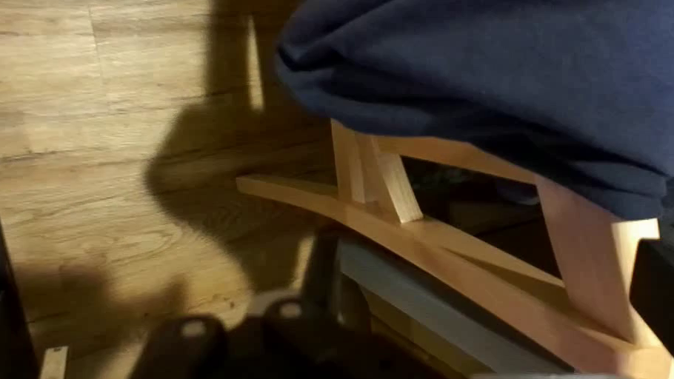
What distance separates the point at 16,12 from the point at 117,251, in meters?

0.42 meters.

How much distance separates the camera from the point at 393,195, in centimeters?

55 centimeters.

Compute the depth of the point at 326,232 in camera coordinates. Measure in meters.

1.13 meters.

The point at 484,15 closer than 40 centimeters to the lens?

Yes.

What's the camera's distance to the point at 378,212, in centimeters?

60 centimeters.

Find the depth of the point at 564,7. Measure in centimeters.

23 centimeters.

